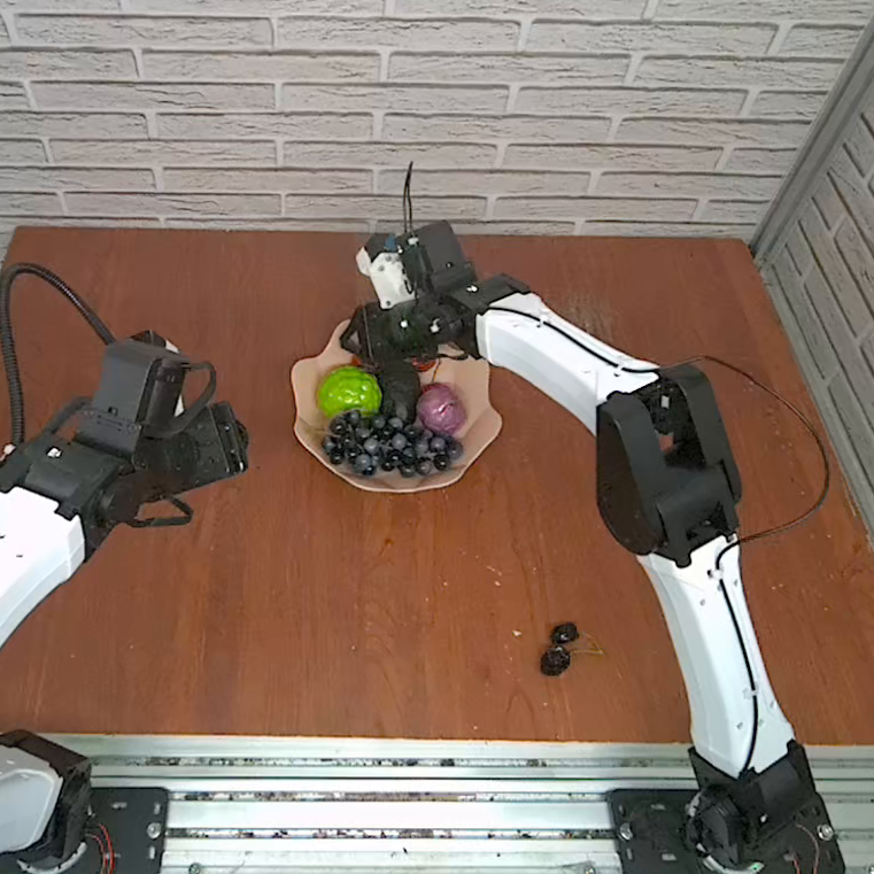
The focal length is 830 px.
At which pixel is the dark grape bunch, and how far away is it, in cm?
(370, 445), 91.7 cm
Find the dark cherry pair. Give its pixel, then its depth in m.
(562, 635), 0.857 m
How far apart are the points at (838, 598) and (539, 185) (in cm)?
64.2
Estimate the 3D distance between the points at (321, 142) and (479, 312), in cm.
47.4
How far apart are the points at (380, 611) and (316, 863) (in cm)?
23.7
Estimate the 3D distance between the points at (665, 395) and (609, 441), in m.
0.067
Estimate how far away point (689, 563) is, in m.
0.623
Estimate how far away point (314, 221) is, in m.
1.259
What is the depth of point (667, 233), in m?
1.278
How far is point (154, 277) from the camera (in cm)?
120.6
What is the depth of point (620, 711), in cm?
83.2
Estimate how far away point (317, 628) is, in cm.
87.7
